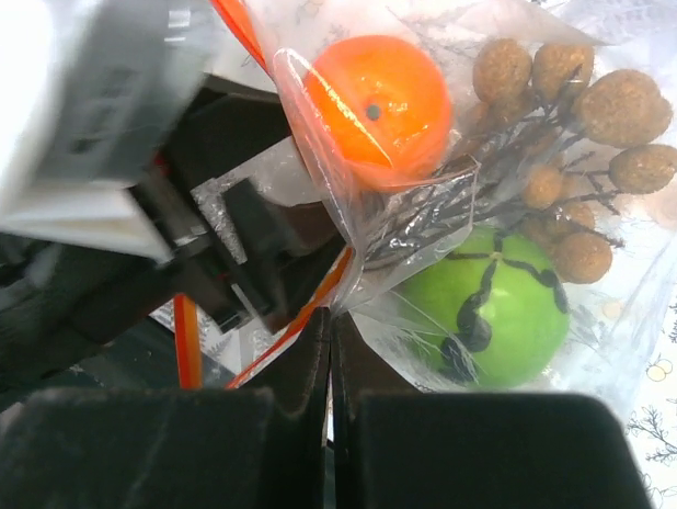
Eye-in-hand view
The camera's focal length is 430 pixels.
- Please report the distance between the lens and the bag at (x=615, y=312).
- 0.253 metres
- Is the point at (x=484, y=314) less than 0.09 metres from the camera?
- No
